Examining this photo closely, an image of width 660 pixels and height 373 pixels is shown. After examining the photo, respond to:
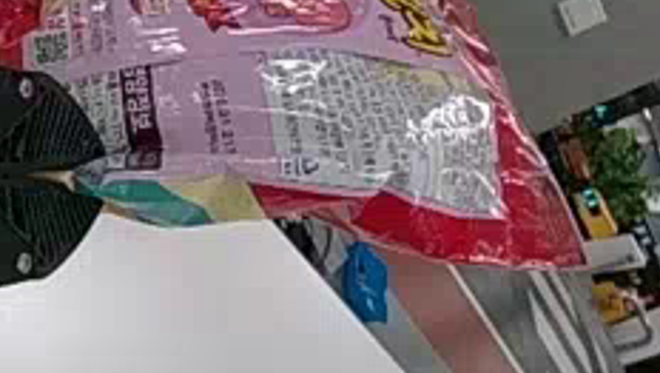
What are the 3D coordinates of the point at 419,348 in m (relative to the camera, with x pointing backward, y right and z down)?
(-2.977, 0.419, 0.768)

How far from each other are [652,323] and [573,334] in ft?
9.010

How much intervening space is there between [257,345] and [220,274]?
0.244ft

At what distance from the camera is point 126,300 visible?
1.465 ft

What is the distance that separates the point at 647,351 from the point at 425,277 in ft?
23.546

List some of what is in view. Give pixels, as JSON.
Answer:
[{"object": "red snack bag", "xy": [251, 101]}]

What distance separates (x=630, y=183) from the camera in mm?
8877

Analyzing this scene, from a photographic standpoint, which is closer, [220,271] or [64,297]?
[64,297]

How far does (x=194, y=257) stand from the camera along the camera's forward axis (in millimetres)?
532

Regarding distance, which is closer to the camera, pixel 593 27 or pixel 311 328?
pixel 311 328

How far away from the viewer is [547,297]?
670.1cm

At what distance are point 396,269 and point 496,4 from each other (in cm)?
148.4

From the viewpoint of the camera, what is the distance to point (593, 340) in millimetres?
8221

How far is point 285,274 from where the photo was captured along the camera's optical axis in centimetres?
65.6

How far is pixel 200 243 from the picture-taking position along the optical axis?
0.547m

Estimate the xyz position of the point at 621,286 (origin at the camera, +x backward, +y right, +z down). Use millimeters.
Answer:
(-9227, 4211, 1442)

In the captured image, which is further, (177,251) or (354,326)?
(354,326)

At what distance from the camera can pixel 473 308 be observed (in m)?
4.042
